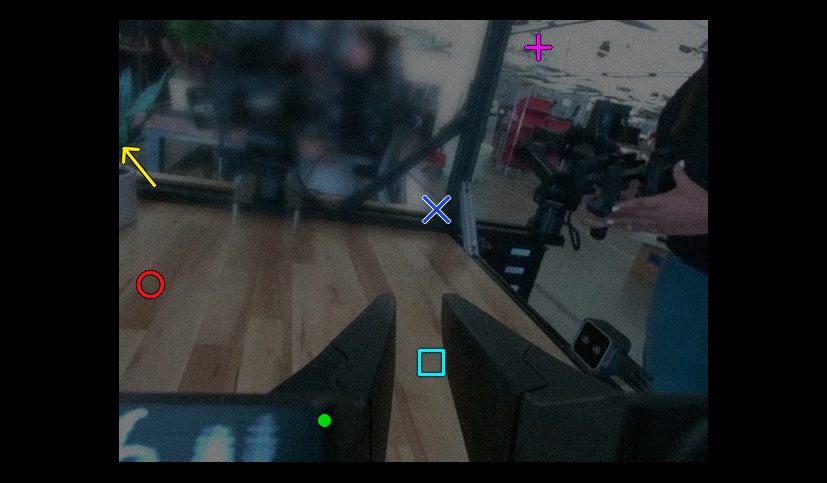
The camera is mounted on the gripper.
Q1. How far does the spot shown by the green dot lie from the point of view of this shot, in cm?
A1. about 3.4 centimeters

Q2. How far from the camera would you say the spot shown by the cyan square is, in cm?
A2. about 40.4 centimeters

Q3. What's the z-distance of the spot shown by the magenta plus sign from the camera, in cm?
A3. about 415.2 centimeters

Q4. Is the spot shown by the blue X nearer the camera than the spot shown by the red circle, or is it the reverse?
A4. the spot shown by the red circle

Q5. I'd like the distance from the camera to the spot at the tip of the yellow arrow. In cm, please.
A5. about 51.9 centimeters

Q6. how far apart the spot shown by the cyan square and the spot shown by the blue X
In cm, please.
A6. about 51.8 centimeters

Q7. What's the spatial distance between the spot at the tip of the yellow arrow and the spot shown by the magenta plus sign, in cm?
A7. about 440.5 centimeters

